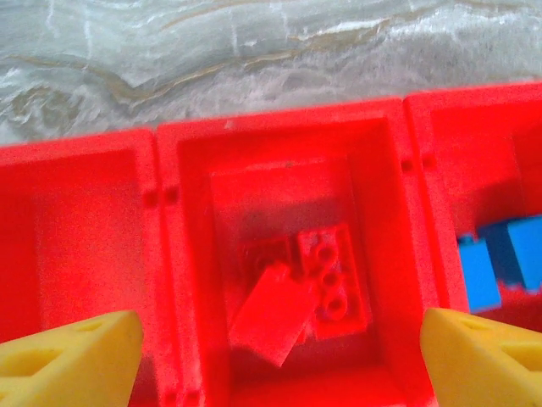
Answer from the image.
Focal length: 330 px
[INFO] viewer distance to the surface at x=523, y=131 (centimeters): 22.3
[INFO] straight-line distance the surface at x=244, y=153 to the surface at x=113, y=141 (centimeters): 6.9
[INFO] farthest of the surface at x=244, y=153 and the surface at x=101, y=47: surface at x=101, y=47
